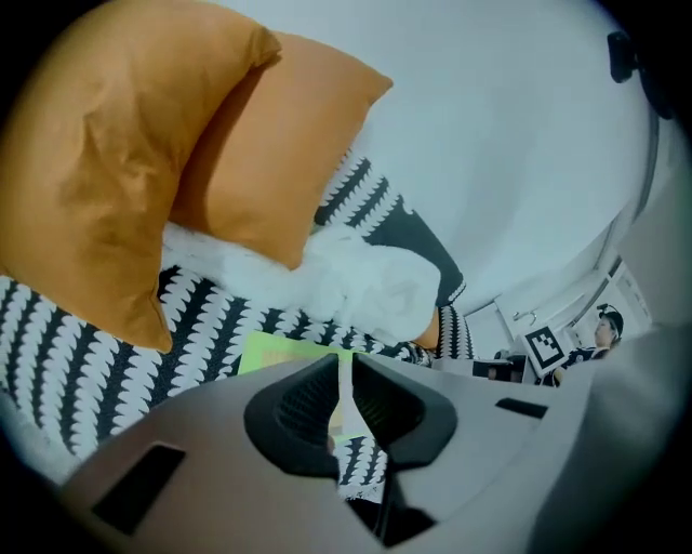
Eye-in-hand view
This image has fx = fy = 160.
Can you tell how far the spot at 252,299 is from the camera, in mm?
260 mm

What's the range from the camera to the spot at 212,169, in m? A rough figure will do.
0.14 m

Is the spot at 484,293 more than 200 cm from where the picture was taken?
nope

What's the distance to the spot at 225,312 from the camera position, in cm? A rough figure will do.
23 cm

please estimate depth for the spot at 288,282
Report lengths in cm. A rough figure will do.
27 cm

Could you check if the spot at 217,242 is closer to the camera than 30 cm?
yep

